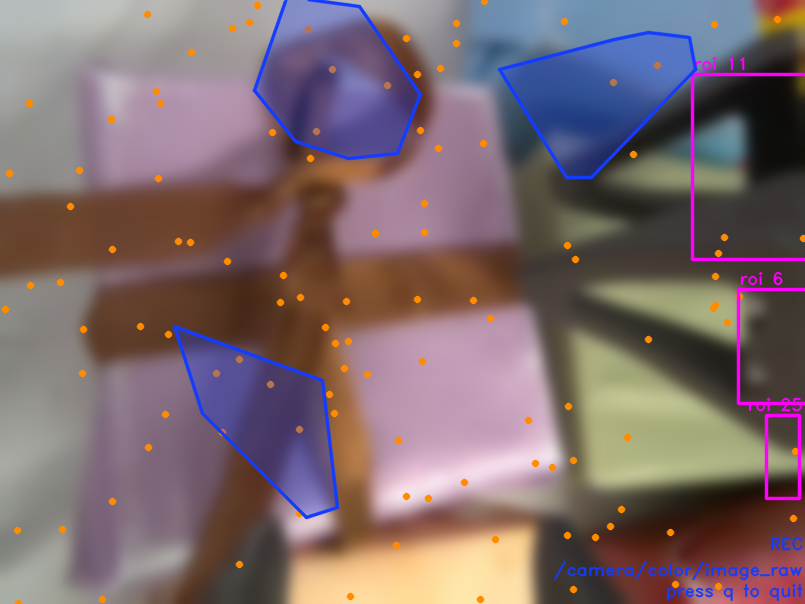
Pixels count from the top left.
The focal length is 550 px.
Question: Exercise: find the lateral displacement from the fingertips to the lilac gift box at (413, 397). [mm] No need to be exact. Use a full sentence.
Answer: To line the gripper up with the lilac gift box at (413, 397), it needs to move 2 millimetres to the left.

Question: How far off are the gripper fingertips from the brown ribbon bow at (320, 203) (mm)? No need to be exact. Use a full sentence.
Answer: The gap from the gripper tips to the brown ribbon bow at (320, 203) is around 87 millimetres.

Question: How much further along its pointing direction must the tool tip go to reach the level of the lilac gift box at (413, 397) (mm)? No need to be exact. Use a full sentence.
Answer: The axial distance from the jaws to the lilac gift box at (413, 397) is 66 millimetres.

